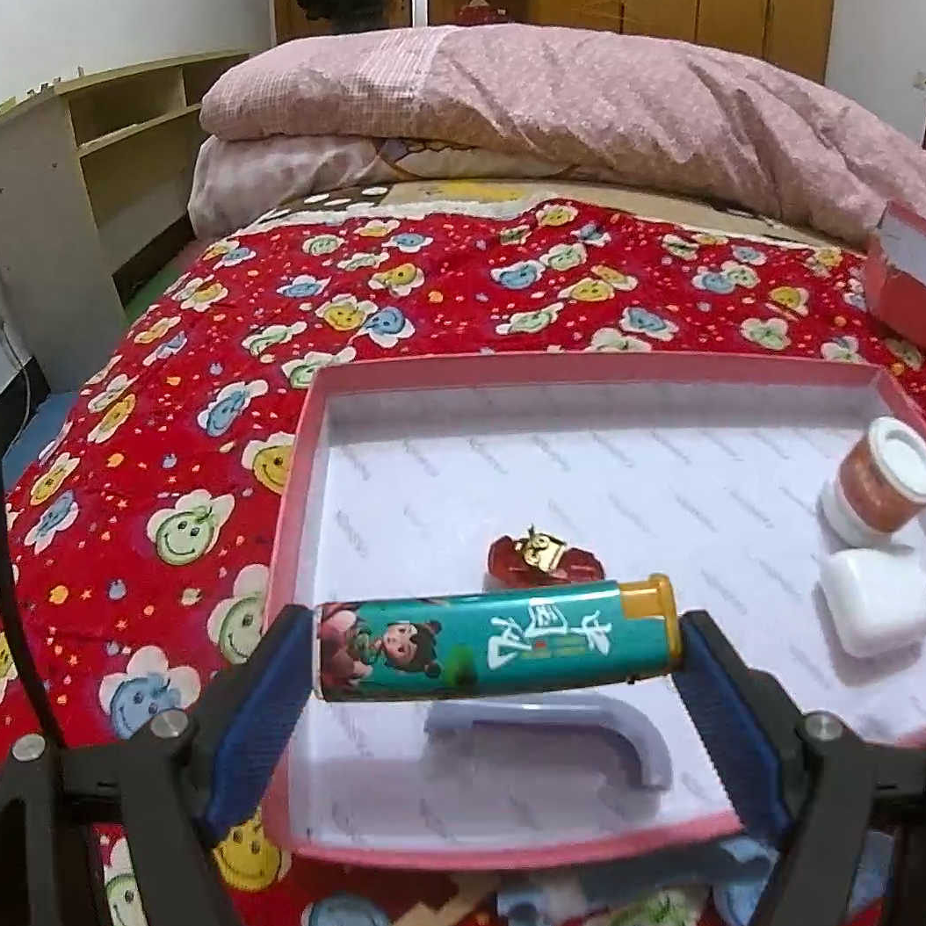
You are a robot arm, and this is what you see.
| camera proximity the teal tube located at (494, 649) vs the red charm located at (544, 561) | the teal tube |
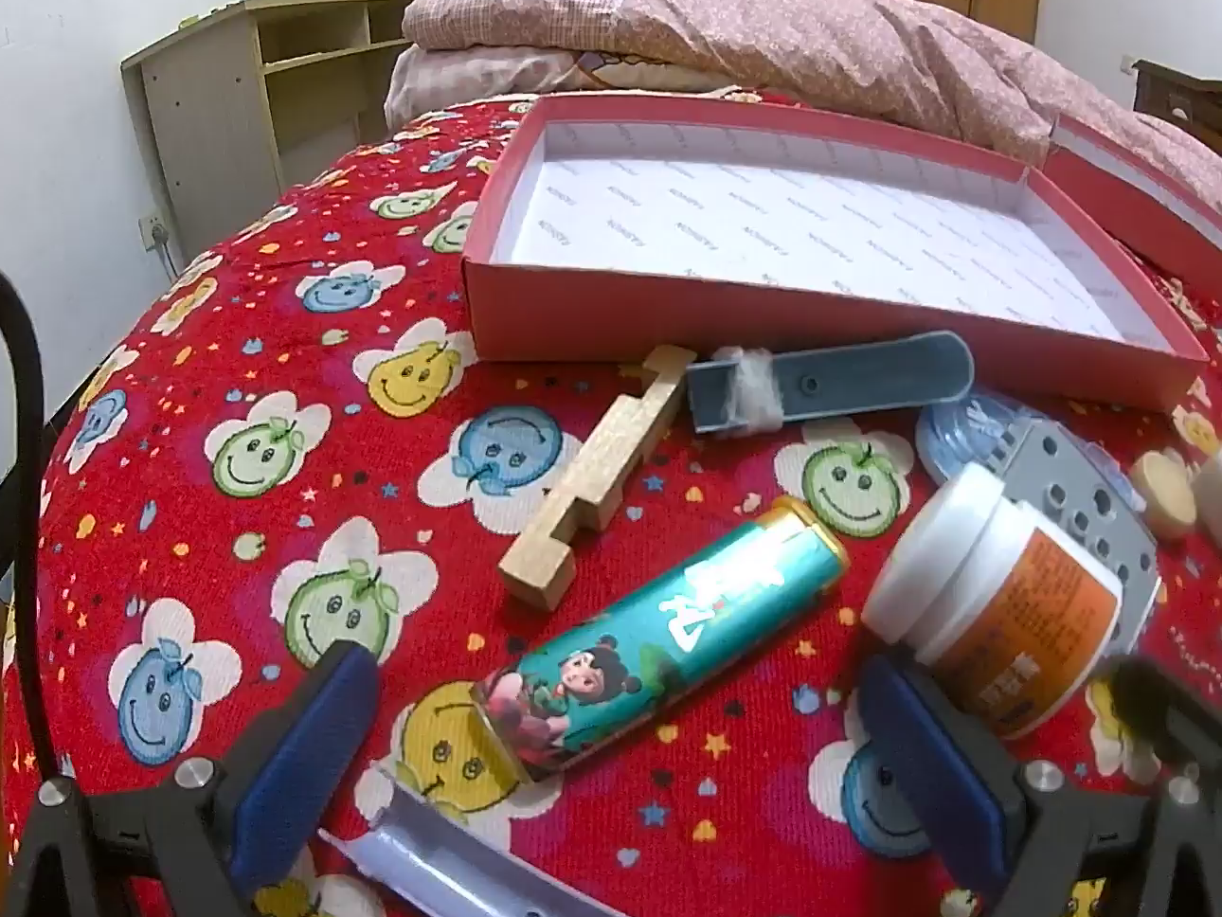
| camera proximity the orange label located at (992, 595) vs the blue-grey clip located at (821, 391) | the orange label |
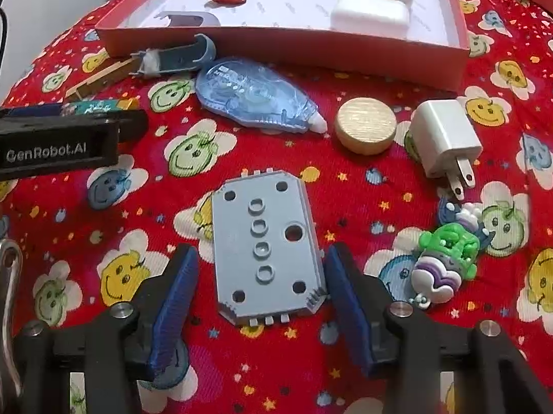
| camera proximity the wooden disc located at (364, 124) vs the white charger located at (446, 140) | the white charger |
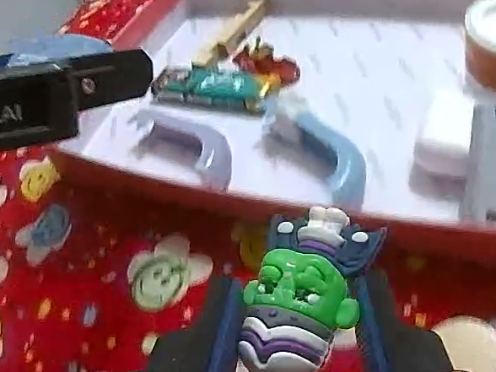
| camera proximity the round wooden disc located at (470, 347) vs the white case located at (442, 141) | the round wooden disc |
